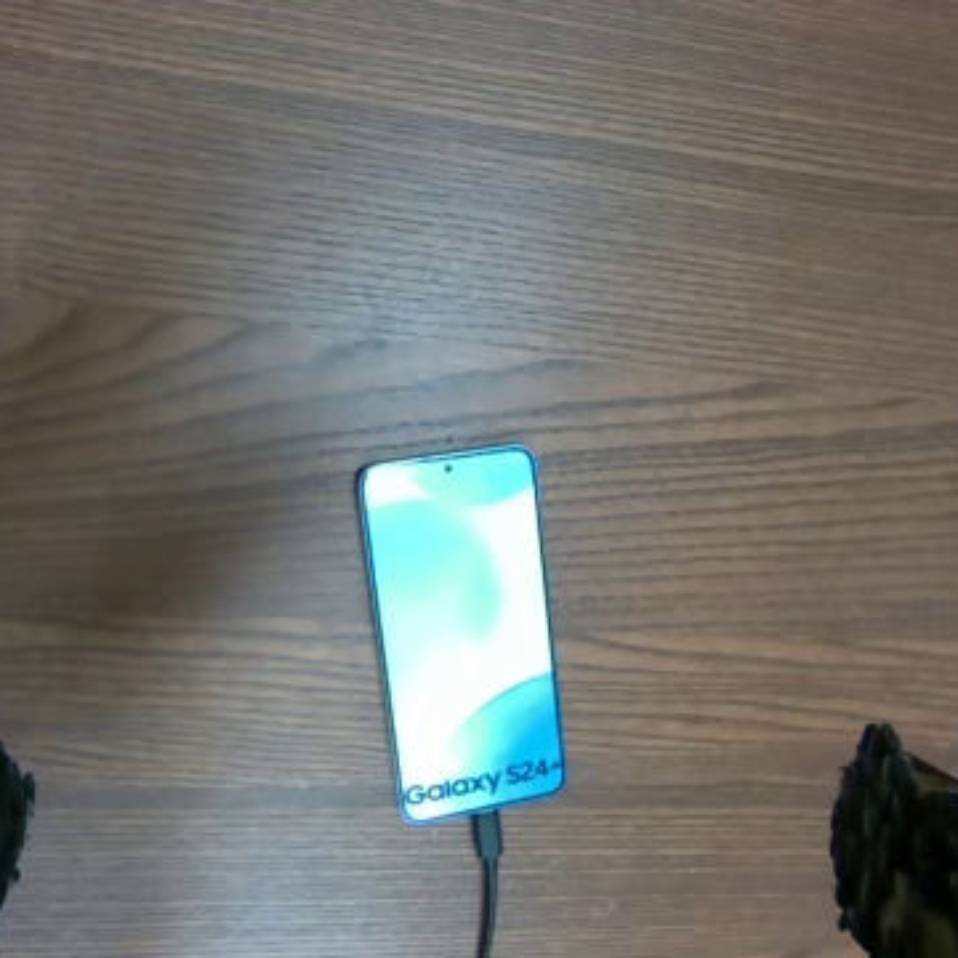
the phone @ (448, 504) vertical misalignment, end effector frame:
0.095 metres down
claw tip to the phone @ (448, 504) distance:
0.266 metres
